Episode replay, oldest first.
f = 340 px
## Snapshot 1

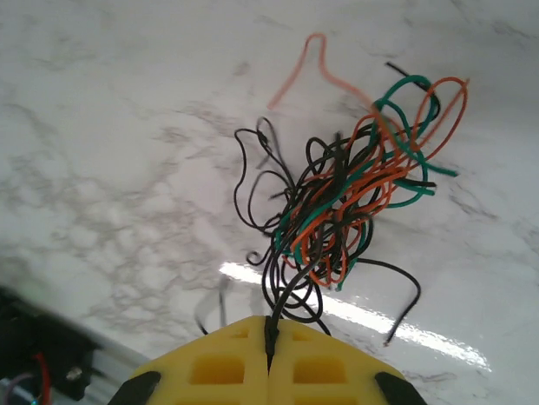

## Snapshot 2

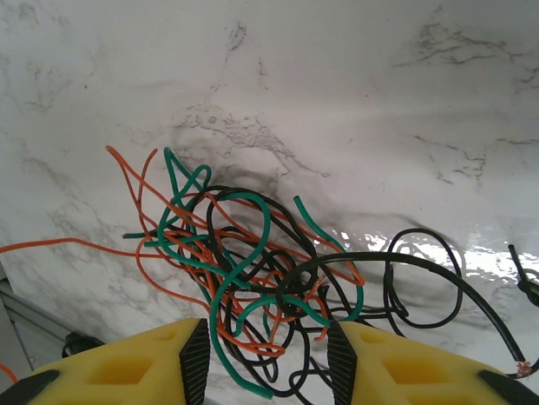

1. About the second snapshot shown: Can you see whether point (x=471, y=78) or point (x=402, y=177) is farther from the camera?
point (x=402, y=177)
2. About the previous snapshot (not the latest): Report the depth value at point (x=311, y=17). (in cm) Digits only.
24.0
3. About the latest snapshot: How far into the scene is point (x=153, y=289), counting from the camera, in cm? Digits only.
28.2
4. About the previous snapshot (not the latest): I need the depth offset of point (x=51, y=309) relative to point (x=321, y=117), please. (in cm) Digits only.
12.5
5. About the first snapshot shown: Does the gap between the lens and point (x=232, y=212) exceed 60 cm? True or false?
false
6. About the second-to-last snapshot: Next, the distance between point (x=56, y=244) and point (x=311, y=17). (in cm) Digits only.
33.0
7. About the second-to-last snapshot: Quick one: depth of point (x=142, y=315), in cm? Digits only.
32.2
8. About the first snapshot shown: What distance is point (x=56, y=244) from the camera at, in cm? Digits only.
35.6
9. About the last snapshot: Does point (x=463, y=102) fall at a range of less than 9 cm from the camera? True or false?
false
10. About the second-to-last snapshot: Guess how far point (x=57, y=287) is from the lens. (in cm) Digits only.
36.2
